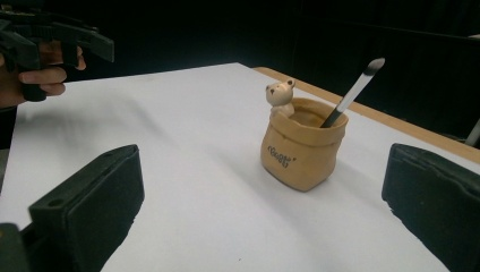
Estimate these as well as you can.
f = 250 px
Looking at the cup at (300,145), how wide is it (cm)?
7.4 cm
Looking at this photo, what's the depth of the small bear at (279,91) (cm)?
24.2 cm
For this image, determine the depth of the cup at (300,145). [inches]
9.3 in
